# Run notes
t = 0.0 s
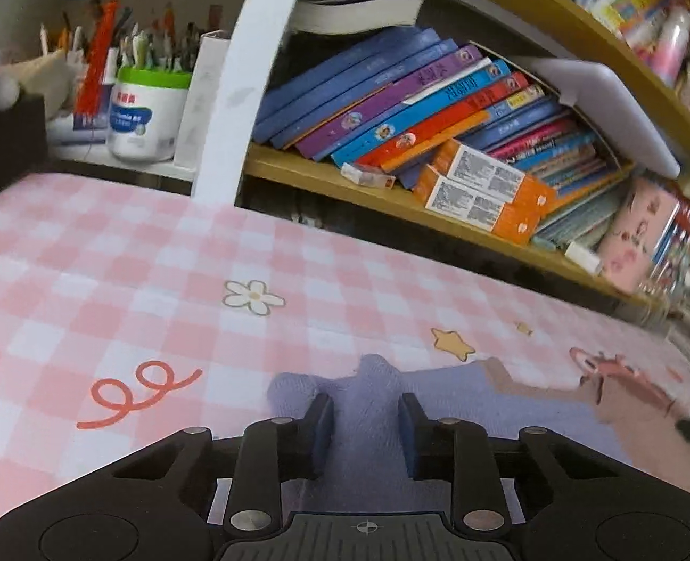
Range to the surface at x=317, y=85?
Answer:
15.2 inches
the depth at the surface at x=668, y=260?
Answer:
21.6 inches
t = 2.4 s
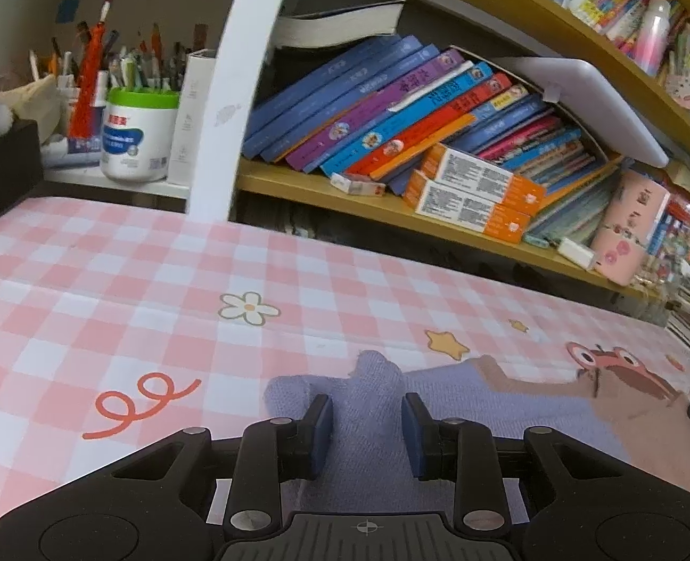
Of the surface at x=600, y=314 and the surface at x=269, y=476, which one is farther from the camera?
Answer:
The surface at x=600, y=314
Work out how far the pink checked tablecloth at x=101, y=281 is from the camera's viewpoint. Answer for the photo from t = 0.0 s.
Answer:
7.9 inches
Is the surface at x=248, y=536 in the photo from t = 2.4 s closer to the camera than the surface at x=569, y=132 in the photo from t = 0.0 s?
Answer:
Yes
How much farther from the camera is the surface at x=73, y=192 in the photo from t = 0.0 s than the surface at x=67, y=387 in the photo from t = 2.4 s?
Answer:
5.2 inches
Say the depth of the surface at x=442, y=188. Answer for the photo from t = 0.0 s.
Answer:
15.6 inches
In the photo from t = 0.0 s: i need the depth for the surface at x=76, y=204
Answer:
10.4 inches
